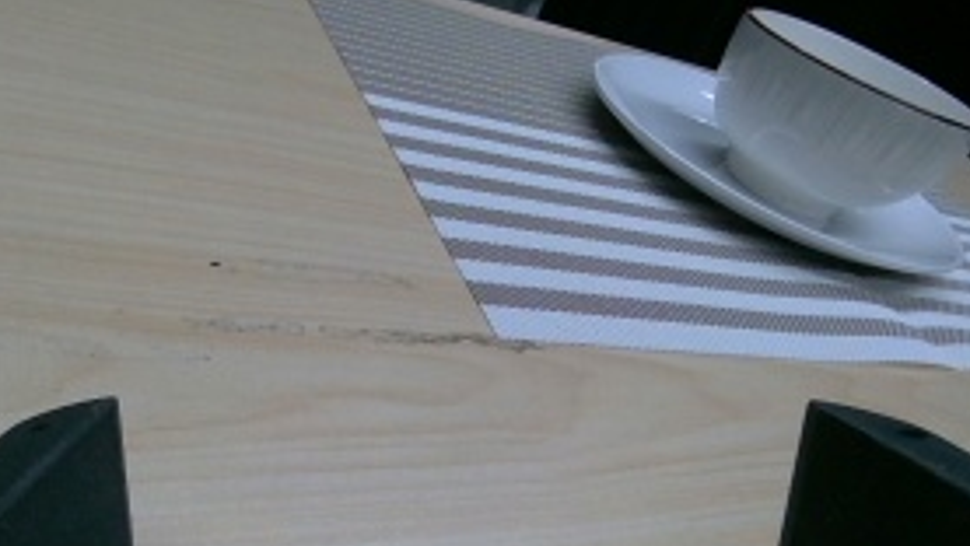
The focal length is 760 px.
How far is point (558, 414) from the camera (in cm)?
19.8
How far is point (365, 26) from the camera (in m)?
0.377
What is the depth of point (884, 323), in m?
0.311
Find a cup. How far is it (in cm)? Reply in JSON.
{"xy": [849, 134], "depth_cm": 30.9}
